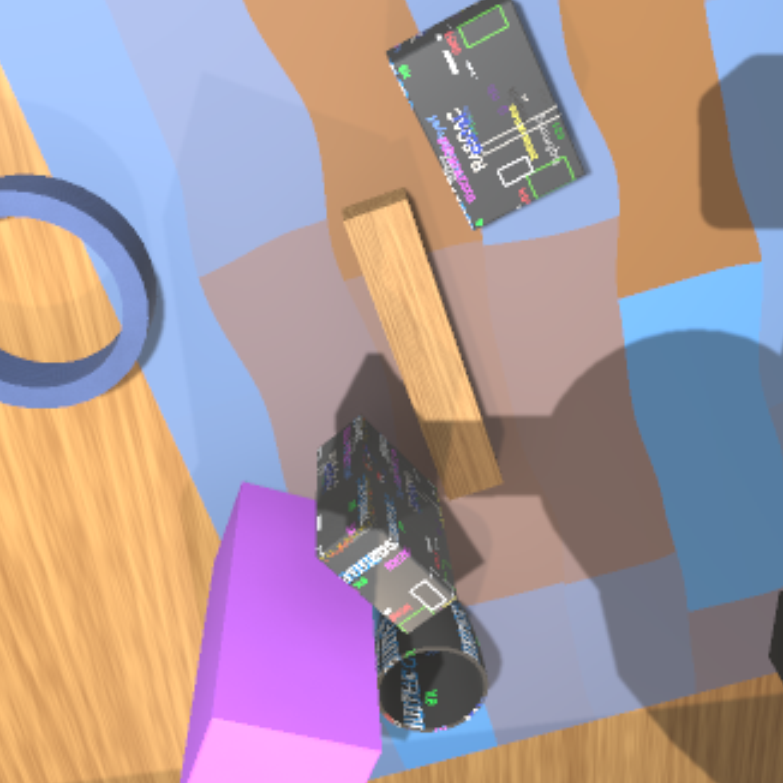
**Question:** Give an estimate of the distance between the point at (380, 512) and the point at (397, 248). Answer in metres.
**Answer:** 0.111

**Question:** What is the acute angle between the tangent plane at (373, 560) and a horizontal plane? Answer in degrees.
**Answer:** 0

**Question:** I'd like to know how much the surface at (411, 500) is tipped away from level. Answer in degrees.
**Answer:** 90

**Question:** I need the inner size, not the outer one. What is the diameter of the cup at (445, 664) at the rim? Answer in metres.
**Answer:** 0.052

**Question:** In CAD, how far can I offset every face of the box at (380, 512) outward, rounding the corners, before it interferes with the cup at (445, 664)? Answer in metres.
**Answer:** 0.041

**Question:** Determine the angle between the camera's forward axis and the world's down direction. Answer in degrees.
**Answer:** 28

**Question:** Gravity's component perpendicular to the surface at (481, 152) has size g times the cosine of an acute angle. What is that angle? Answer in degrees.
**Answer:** 0

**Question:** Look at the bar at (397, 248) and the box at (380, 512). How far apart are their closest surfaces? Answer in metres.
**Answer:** 0.005

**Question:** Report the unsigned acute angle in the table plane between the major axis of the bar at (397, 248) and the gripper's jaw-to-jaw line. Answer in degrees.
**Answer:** 72

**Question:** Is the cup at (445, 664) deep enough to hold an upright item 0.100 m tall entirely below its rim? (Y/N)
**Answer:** N.

